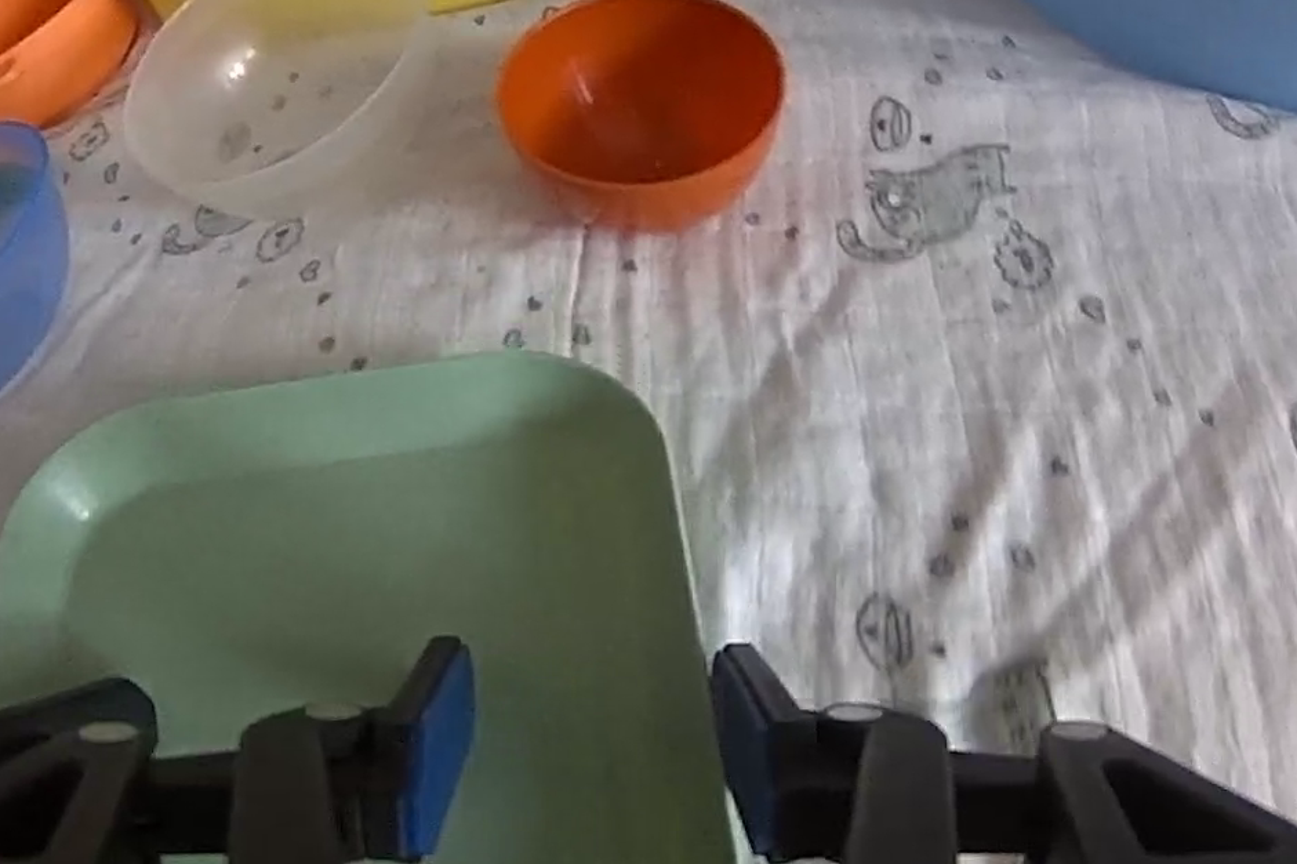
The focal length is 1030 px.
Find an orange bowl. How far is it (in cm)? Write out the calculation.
Location: (636, 101)
Edges: (498, 81), (775, 131)
Size in the image = √((775 − 498)² + (131 − 81)²) = 281 px
True size ≈ 6.5 cm
Depth = focal length × true size / size in the image = 1030 × 6.5 / 281 = 23.8 cm
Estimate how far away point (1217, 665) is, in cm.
16.1
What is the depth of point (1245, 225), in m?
0.213
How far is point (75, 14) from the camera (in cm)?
31.5
